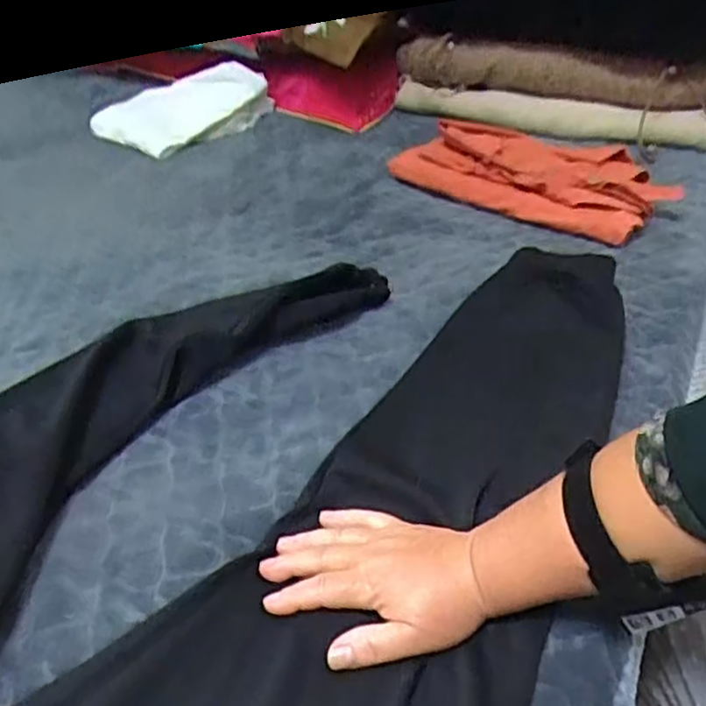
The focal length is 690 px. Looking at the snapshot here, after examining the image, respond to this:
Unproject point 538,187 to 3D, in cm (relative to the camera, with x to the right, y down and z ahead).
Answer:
(23.3, -20.8, 87.2)

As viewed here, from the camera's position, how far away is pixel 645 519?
1.175 feet

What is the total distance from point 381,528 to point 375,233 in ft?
1.478

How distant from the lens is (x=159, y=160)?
3.394ft

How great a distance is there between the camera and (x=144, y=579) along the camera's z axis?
460mm

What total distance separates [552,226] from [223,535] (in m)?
0.564

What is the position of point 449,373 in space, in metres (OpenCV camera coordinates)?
(0.094, 0.020, 0.671)

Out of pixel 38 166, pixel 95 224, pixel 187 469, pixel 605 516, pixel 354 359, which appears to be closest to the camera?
pixel 605 516

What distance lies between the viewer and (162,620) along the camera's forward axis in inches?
17.26

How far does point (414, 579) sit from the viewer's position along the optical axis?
1.415 ft

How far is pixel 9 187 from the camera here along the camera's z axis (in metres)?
0.934

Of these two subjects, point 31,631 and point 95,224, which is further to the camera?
point 95,224

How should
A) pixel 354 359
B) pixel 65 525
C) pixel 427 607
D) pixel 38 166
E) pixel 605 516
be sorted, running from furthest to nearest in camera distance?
pixel 38 166, pixel 354 359, pixel 65 525, pixel 427 607, pixel 605 516

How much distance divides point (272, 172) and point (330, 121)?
0.715ft

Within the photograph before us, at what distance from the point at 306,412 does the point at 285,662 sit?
215 mm

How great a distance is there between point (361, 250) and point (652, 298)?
323 millimetres

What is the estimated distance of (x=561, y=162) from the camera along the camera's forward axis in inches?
35.43

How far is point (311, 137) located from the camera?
1143mm

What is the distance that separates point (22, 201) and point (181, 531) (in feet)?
2.049

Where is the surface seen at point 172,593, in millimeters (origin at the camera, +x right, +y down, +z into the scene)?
(-118, 156, 452)

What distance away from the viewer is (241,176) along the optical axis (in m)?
1.030

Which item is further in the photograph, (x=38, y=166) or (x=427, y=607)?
(x=38, y=166)

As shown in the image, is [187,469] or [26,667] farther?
[187,469]
